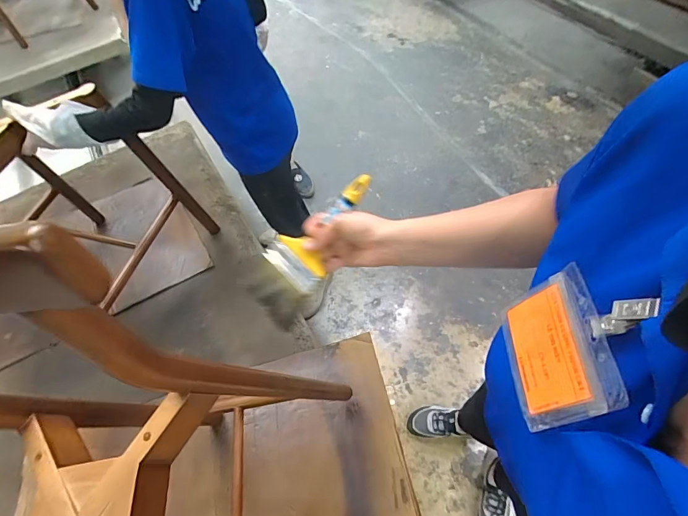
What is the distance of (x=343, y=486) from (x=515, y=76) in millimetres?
2098

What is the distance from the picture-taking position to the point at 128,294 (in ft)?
4.067

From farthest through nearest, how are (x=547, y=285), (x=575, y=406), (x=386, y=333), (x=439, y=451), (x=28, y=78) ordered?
1. (x=28, y=78)
2. (x=386, y=333)
3. (x=439, y=451)
4. (x=547, y=285)
5. (x=575, y=406)

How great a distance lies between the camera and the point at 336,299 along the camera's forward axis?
62.76 inches

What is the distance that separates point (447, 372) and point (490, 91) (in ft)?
4.925

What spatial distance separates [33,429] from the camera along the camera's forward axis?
469 mm

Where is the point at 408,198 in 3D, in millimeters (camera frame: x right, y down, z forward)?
(306, -282, 1802)

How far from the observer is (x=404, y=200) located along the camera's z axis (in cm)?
180.2

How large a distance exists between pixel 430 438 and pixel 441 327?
407 millimetres

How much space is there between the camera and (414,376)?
1414 mm

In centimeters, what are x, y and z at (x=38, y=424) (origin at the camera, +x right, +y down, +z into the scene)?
(-38.0, 20.7, 47.5)

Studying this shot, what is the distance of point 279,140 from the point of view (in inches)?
42.75

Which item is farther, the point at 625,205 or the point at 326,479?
the point at 326,479

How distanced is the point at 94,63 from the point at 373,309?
7.162 feet

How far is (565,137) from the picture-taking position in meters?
1.826

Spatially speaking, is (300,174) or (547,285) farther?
(300,174)

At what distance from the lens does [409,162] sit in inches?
74.51

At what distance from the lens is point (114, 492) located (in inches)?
16.05

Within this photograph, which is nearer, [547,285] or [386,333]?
[547,285]

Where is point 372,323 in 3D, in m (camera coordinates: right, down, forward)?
(0.113, 0.263, 1.534)

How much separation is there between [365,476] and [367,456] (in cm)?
4.2

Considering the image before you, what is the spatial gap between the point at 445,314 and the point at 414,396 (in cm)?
36.4

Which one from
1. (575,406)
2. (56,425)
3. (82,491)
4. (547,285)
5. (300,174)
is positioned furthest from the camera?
(300,174)
